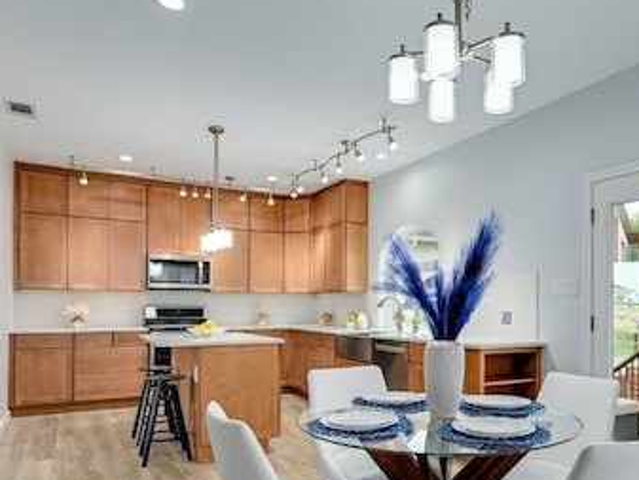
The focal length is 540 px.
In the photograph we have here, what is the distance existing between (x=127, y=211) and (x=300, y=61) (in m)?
3.84

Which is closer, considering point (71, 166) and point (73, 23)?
point (73, 23)

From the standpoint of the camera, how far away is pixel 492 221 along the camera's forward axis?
5.92 ft

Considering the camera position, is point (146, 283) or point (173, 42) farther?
point (146, 283)

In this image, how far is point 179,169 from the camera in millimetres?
6230

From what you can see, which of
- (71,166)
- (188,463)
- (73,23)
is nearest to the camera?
(73,23)

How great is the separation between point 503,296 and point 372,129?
5.71 ft

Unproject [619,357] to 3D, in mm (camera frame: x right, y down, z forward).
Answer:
(1880, 733, 3074)

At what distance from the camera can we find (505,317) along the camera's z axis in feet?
13.5

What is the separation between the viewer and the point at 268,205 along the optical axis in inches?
285

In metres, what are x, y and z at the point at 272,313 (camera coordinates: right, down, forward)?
(-0.61, 1.05, 7.47)

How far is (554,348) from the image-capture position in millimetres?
3569

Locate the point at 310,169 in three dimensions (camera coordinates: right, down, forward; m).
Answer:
(-0.06, -0.71, 5.89)

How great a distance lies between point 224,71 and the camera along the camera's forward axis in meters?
3.56

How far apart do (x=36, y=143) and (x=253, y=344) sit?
2927 millimetres

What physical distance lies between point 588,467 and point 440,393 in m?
0.81

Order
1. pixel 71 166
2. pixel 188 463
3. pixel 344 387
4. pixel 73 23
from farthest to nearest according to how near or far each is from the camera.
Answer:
1. pixel 71 166
2. pixel 188 463
3. pixel 73 23
4. pixel 344 387

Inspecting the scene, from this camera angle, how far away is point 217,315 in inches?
282

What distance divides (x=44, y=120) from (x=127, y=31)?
1.96m

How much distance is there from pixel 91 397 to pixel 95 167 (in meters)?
2.46

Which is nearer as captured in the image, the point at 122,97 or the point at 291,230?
the point at 122,97

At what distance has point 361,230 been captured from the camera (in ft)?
20.8

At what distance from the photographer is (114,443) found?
4.48 metres
